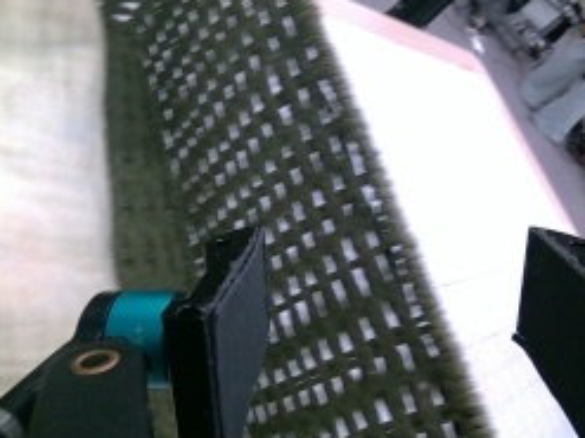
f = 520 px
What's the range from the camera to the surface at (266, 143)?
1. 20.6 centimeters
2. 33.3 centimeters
1.
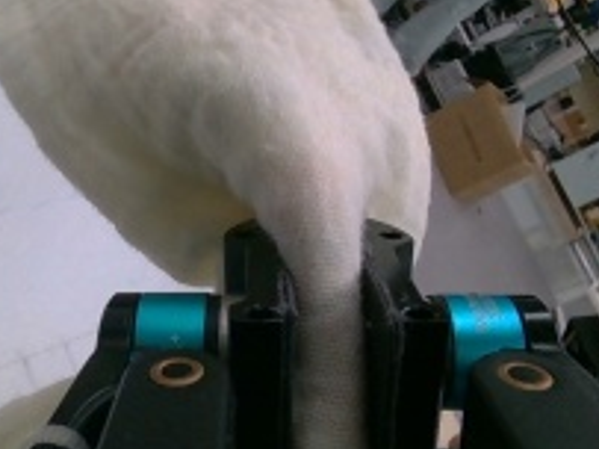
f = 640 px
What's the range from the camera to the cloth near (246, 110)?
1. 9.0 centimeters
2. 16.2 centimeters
1.
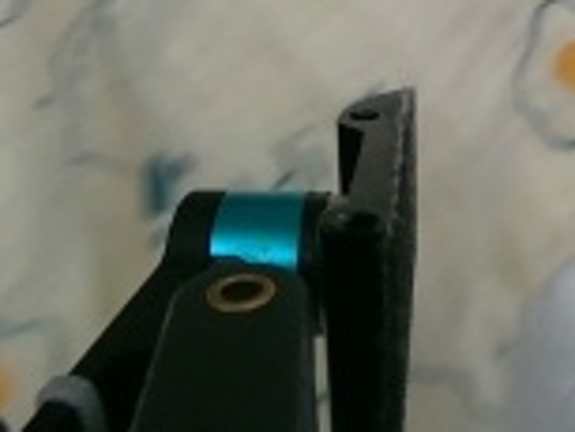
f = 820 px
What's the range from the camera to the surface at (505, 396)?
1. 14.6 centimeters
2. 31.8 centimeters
1.
